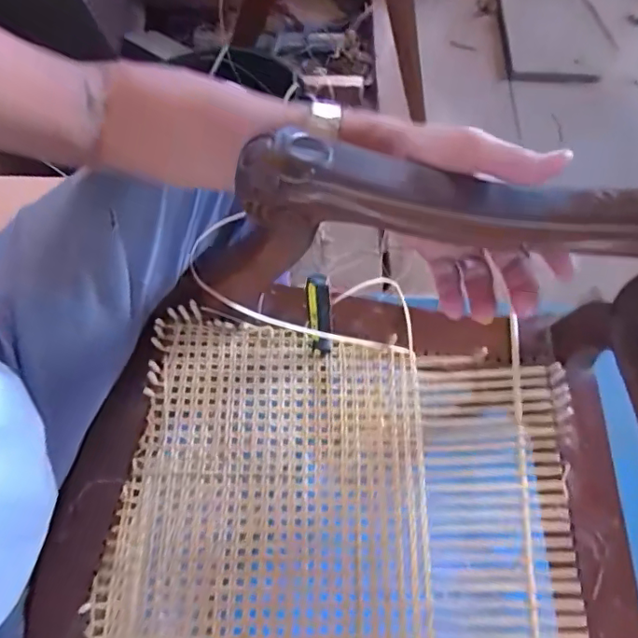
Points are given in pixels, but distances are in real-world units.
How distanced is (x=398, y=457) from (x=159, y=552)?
0.239 metres

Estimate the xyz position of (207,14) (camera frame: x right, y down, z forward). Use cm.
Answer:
(-26.0, -71.1, 123.9)

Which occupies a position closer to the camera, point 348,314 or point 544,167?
point 544,167

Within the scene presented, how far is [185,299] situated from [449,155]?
29.8 centimetres

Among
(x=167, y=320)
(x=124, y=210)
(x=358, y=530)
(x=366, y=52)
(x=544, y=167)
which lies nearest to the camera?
(x=544, y=167)

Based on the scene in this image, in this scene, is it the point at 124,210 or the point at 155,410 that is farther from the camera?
the point at 155,410

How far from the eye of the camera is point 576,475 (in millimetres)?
516

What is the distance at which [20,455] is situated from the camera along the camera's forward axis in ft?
1.236

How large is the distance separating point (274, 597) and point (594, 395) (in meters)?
0.377

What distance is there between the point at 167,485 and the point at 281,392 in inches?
5.48

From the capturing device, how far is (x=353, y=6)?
1.420 meters

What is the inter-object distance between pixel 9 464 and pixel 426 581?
0.355 meters

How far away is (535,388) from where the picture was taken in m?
0.545

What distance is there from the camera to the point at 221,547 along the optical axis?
48.6 centimetres

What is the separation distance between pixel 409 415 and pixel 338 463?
3.40 inches

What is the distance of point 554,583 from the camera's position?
1.578 ft

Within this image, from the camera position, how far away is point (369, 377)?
0.545 metres

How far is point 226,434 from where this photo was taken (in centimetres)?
52.1

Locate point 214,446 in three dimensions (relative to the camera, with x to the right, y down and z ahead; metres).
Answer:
(-0.102, 0.124, 0.516)

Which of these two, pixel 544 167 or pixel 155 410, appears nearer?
pixel 544 167

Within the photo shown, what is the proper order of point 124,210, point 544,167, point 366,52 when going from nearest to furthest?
point 544,167
point 124,210
point 366,52

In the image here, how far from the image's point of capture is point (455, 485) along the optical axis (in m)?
0.512

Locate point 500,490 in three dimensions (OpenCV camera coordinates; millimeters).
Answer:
(174, 165, 510)
